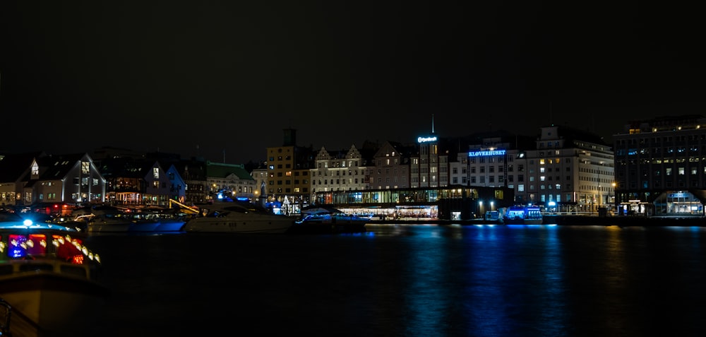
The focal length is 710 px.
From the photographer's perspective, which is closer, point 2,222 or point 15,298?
point 15,298

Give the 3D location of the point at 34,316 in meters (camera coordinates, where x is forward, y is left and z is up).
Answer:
(18.36, 8.21, -3.80)

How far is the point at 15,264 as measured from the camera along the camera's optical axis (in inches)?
738

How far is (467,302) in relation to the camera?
29.2 metres

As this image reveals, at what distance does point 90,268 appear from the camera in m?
20.2

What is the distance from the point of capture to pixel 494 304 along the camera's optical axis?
28703mm

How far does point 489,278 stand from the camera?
38.2 meters

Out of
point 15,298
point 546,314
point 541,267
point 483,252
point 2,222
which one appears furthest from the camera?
point 483,252

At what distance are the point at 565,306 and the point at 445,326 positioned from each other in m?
6.86

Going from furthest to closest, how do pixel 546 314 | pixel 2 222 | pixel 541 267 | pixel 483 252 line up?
pixel 483 252 > pixel 541 267 > pixel 2 222 > pixel 546 314

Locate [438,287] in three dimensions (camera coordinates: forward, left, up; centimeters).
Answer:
(3425, -409, -573)

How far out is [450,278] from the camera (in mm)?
38750

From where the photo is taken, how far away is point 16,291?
18203 millimetres

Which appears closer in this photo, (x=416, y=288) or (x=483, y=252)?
(x=416, y=288)

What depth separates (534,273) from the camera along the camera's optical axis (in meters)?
40.8

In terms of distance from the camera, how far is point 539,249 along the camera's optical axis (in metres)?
62.8

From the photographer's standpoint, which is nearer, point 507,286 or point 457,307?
point 457,307

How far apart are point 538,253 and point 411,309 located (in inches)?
1255

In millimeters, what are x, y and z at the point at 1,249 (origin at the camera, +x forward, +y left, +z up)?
(22062, 10874, -2492)

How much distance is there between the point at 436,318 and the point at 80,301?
39.2ft

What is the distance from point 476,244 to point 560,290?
35.8m

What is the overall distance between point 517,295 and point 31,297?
20.3 m

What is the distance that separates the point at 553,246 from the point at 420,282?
1354 inches
